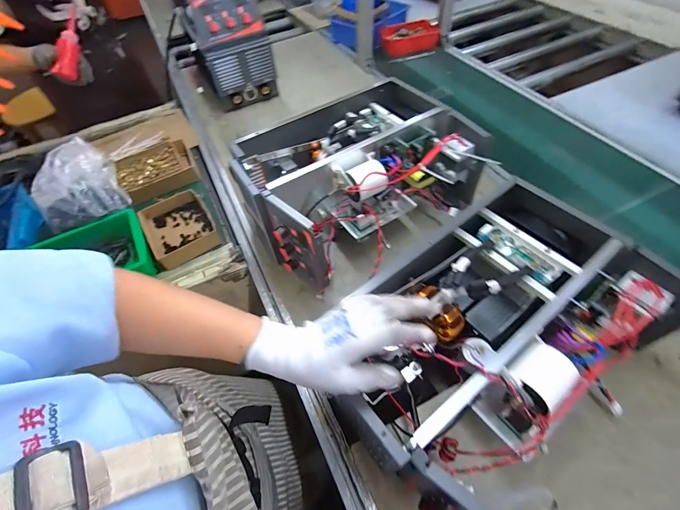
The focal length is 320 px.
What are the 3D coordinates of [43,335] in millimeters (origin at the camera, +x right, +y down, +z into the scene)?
(-186, 50, 197)

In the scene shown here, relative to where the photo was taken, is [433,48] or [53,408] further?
[433,48]

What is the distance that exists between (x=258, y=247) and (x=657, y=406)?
29.96 inches

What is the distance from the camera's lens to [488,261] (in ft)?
1.621

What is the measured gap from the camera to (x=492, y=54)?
4.619 ft

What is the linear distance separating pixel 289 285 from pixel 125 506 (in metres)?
0.510

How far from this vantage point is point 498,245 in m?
0.512

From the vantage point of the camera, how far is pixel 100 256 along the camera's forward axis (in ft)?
0.987

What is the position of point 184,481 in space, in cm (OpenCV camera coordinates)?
(-10.0, 14.6, 20.4)

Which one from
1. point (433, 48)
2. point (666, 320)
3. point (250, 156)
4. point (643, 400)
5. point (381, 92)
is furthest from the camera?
point (433, 48)

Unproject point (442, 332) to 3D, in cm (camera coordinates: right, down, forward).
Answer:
(16.0, 12.3, 51.6)

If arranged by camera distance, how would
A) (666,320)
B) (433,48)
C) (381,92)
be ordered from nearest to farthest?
(666,320) < (381,92) < (433,48)

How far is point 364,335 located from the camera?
313 mm

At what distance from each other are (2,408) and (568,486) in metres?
0.618

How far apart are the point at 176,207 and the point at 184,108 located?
1.741 feet

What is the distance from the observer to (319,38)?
1.408 m

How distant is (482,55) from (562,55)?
338mm

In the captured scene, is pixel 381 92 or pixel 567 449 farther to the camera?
pixel 381 92

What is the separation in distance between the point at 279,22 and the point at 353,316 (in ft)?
5.964

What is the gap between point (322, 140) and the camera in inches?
27.63

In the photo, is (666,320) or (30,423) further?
(666,320)

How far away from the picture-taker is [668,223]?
0.730 metres

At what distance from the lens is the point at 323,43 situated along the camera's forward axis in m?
1.393
